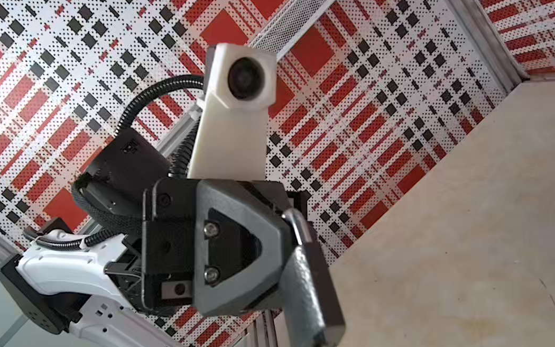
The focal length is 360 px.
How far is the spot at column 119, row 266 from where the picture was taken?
About 33.6 centimeters.
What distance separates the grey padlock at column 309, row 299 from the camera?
About 11.0 centimeters.
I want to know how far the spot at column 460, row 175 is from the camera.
About 67.4 centimeters.
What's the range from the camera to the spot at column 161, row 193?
About 18.7 centimeters.
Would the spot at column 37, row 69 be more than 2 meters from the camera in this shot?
No.
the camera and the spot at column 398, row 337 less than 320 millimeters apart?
No.
